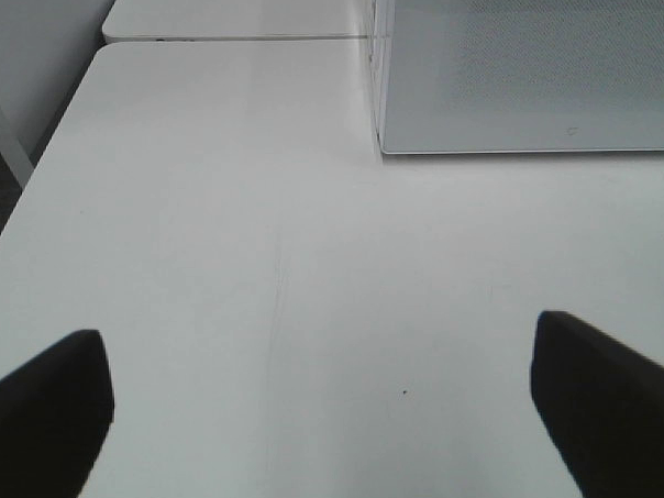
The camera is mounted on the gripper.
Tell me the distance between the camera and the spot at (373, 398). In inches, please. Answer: 15
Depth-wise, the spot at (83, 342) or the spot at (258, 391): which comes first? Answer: spot at (83, 342)
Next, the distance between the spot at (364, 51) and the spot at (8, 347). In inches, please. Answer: 20
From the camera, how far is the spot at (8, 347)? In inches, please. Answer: 16
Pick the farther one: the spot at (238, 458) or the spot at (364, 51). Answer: spot at (364, 51)
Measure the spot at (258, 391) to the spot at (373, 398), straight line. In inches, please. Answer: 3
